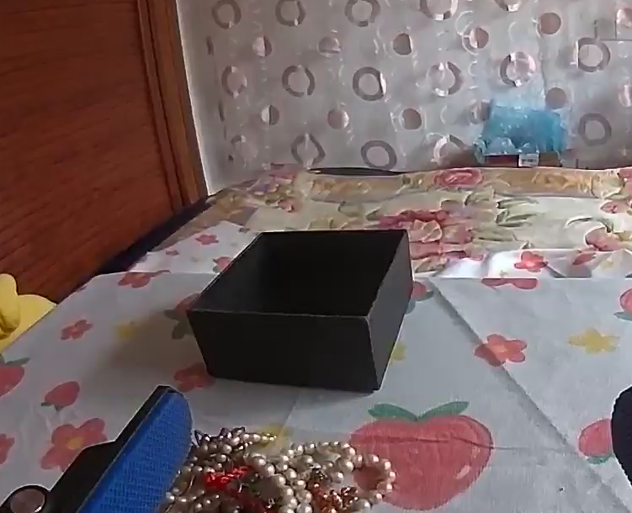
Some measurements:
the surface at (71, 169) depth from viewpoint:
1123 mm
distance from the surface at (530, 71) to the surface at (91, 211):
1721 mm
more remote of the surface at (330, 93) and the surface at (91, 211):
The surface at (330, 93)
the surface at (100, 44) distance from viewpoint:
1166 mm
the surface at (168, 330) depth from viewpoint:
435 mm
